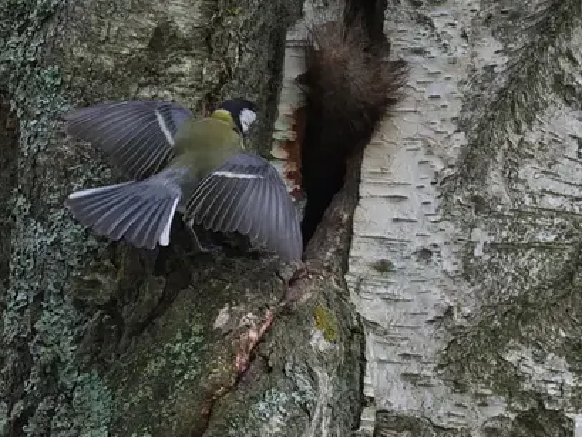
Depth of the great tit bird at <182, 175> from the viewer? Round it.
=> 95cm
